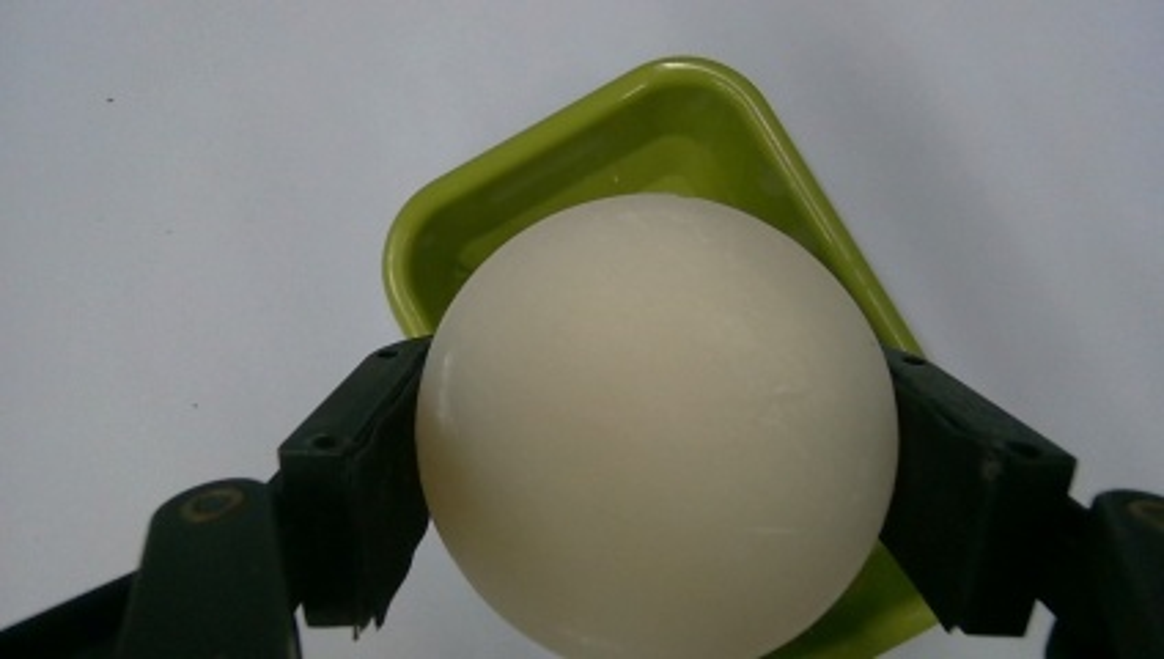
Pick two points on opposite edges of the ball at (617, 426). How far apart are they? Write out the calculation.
True size ≈ 6.2 cm
Endpoints: (418, 426), (896, 426)
Size in the image = 896 − 418 = 478 px
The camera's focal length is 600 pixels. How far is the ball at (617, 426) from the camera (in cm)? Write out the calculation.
Depth = focal length × true size ÷ size in the image = 600 × 6.2 ÷ 478 = 7.8 cm
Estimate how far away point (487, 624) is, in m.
0.156
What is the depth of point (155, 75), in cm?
18.1
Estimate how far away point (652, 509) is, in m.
0.071
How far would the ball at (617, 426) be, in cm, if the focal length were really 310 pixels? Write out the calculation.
Depth = focal length × true size ÷ size in the image = 310 × 6.2 ÷ 478 = 4.0 cm
